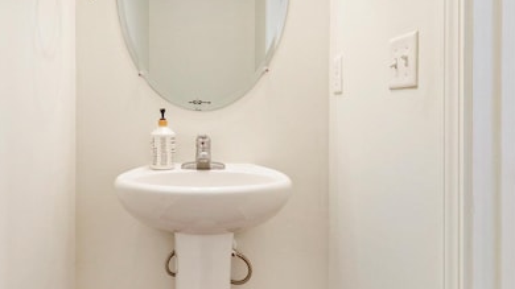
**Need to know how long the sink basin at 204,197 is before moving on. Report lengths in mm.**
Around 473 mm, longest side.

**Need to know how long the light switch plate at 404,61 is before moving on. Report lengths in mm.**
Around 130 mm, longest side.

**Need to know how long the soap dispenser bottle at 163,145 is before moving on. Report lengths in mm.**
Around 199 mm, longest side.

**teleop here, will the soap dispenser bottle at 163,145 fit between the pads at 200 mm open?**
Yes.

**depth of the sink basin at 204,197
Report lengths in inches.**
49.3 in, roughly.

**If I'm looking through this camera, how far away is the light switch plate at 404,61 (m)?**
1.118 m or so.

